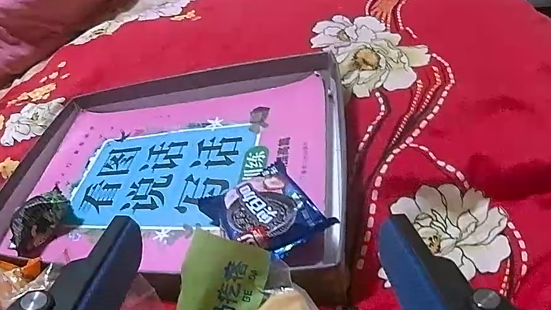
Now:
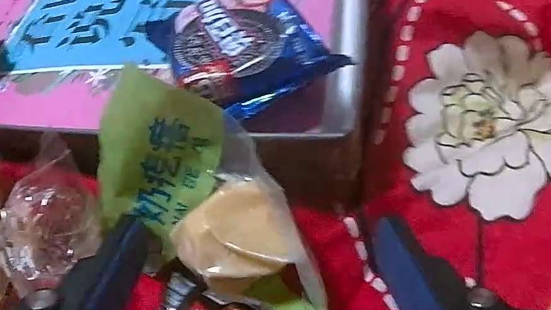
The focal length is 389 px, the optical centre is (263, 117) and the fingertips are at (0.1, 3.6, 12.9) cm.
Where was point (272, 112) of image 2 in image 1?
[293, 256]
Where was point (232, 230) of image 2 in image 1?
out of view
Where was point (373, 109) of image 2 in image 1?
[355, 248]
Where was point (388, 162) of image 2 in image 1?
[368, 278]
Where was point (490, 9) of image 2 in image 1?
[431, 168]
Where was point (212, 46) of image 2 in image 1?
[252, 217]
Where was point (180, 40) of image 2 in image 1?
[229, 213]
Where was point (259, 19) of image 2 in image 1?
[279, 198]
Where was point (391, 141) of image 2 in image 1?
[368, 265]
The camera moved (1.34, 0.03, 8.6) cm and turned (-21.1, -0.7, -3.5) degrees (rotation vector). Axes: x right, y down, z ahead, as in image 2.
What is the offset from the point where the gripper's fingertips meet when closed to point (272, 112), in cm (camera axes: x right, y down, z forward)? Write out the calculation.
In image 1: (293, 256)
Lens distortion: too large to triangulate
Estimated depth ≈ 13.5 cm
Right of the camera = (x - centre x) · depth / focal length = (272 - 263) · 13.5 / 389 = 0.3 cm
Down from the camera = (y - centre y) · depth / focal length = (112 - 117) · 13.5 / 389 = -0.2 cm
From the fingertips = (right, down, depth) - fingertips = (0.3, -0.2, 13.5) - (0.1, 3.6, 12.9) = (0.2, -3.8, 0.6) cm
Is that point where the fingertips would close? no
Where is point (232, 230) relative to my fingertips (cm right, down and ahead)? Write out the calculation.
In image 1: out of view, so can't triangulate
Estimated depth ≈ 9.4 cm
Right of the camera = (x - centre x) · depth / focal length = (232 - 263) · 9.4 / 389 = -0.7 cm
Down from the camera = (y - centre y) · depth / focal length = (230 - 117) · 9.4 / 389 = 2.7 cm
From the fingertips = (right, down, depth) - fingertips = (-0.7, 2.7, 9.4) - (0.1, 3.6, 12.9) = (-0.8, -0.9, -3.5) cm
Is that point where the fingertips would close? maybe
